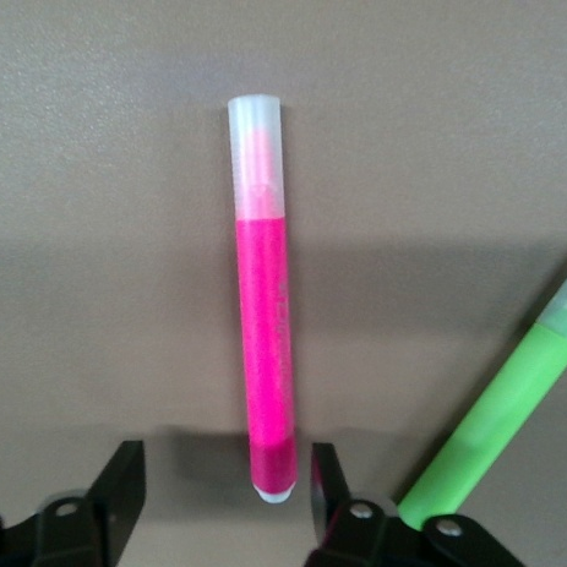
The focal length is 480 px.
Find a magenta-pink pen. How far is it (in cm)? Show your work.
Pixel: (267, 331)
Edge pixels: (253, 95), (276, 502)
Span in the image = sqrt((276 - 253)^2 + (502 - 95)^2) = 408 px
Real span ≈ 13.0 cm
Distance = focal length * real span / span in the image = 480 * 13.0 / 408 = 15.3 cm
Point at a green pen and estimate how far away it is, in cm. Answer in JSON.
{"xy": [516, 398], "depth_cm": 15.3}
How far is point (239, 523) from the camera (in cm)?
17.6
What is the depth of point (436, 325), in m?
0.158
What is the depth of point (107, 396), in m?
0.167
